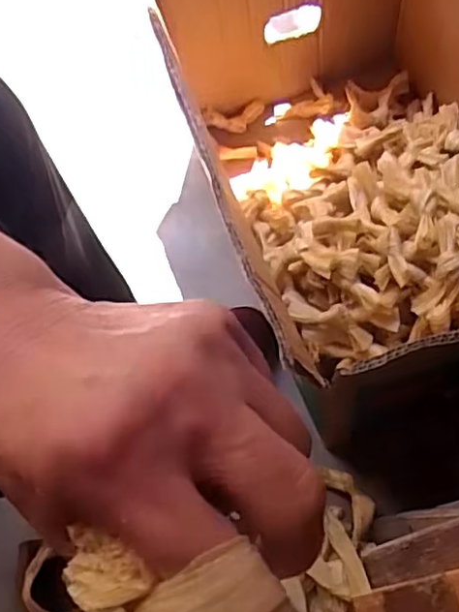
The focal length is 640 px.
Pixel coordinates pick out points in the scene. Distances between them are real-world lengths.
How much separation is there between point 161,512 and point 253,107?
2.430ft

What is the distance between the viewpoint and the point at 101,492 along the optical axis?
14.9 centimetres

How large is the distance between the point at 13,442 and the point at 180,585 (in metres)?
0.055

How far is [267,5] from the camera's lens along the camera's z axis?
0.738m

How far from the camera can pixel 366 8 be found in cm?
75.8

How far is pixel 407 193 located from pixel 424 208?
0.024m

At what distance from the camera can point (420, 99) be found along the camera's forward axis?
2.585ft

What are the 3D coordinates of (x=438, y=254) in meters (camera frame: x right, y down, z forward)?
(0.175, -0.042, 0.531)

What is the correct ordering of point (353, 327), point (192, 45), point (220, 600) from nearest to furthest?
point (220, 600)
point (353, 327)
point (192, 45)

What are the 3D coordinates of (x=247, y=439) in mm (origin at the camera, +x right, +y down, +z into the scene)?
(5, 35, 161)

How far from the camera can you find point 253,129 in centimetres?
84.0

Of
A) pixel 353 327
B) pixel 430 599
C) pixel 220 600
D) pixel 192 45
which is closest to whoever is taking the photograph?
pixel 220 600

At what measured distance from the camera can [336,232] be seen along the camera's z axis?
0.555 m

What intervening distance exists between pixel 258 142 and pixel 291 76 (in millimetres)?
85

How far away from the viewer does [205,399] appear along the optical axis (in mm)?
161

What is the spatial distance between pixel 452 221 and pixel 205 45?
0.367 metres

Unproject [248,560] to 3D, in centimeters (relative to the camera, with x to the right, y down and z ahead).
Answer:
(0.4, 6.3, 15.1)

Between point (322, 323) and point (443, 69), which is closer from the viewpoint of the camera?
point (322, 323)

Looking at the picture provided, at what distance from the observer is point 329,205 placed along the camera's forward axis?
58.1 centimetres

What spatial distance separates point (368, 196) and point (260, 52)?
0.937 feet

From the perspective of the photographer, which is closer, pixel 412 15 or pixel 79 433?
pixel 79 433

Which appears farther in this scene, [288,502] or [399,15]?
[399,15]

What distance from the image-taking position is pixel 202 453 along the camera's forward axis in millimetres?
158
